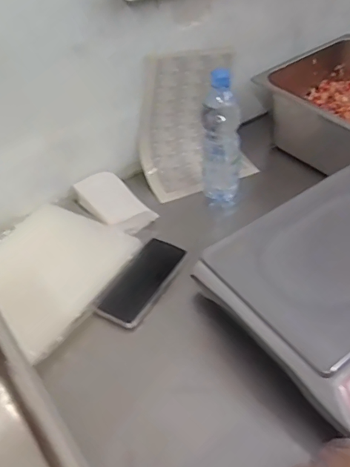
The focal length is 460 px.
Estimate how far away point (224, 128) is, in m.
0.755
